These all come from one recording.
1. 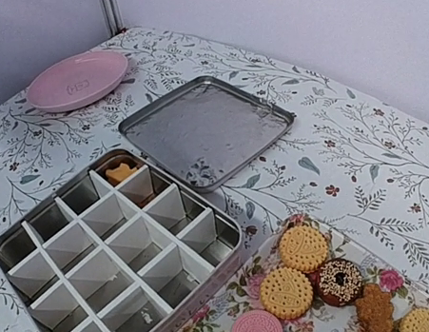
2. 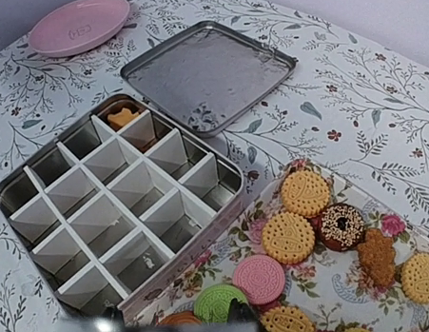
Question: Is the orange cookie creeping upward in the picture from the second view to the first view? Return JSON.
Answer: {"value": "no"}

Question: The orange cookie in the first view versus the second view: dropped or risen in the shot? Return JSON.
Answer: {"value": "dropped"}

